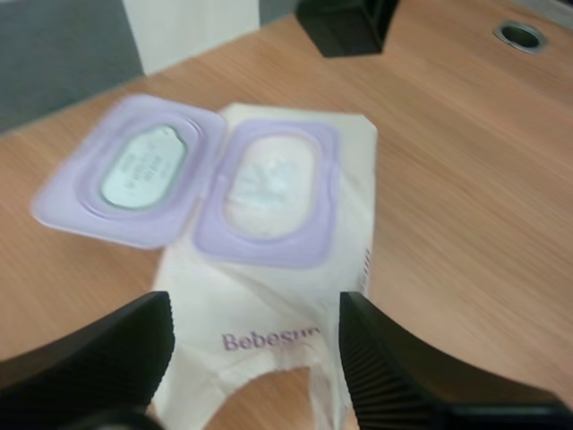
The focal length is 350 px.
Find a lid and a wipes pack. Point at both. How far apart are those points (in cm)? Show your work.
Lid: at (128, 188), depth ≈ 17.9 cm
Wipes pack: at (253, 194), depth ≈ 18.1 cm
Gap across the image ≈ 6.5 cm
Depth gap = 18.1 − 17.9 = 0.2 cm
Straight-line distance = √(gap across the image² + depth gap²) = √(6.5² + 0.2²) = 6.5 cm
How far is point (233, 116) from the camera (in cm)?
22.4
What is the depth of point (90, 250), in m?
0.233
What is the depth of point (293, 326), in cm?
15.7
